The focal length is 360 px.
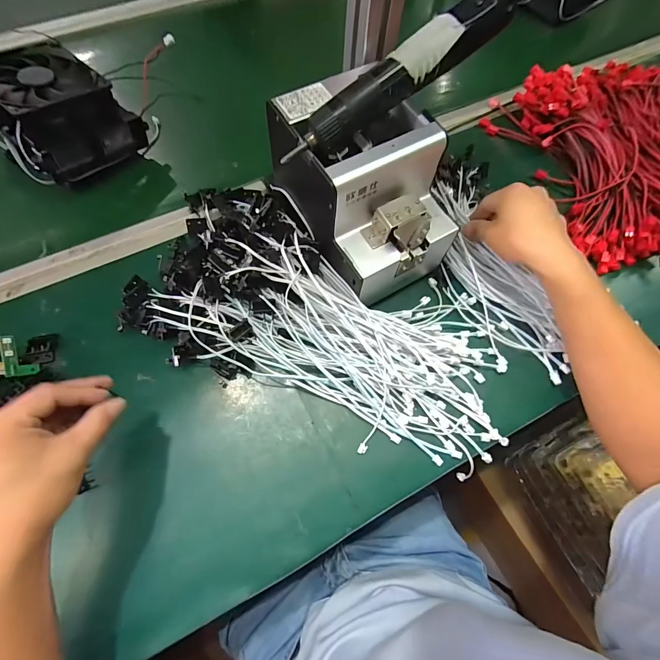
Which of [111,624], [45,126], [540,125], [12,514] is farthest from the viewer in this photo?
[540,125]

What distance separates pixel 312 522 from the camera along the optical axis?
1.082ft

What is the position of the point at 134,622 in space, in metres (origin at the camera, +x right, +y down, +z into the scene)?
(-0.170, 0.255, 0.294)

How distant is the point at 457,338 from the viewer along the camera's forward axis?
0.41 m

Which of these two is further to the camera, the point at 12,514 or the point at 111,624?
the point at 111,624

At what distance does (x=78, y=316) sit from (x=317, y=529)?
13.74 inches

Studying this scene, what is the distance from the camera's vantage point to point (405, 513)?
1.609ft

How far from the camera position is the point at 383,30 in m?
0.37

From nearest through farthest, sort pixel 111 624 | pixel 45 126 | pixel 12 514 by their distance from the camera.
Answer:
pixel 12 514, pixel 111 624, pixel 45 126

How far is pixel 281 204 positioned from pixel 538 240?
26.9cm

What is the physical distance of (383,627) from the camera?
1.180 ft

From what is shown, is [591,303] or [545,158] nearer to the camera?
[591,303]

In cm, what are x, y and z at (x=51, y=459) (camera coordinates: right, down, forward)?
(-18.9, 9.0, 23.7)

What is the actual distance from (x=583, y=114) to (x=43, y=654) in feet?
2.62

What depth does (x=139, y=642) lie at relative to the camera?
289 millimetres

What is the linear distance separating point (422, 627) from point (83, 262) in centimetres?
53.6

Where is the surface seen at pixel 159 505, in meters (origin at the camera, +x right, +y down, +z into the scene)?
(-0.164, 0.171, 0.332)

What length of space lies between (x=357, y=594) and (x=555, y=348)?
363 mm

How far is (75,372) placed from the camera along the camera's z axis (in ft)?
1.26

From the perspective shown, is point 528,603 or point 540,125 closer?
point 540,125

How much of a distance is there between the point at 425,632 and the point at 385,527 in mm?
176

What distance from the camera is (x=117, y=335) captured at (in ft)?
1.30

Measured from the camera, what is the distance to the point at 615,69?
22.67 inches
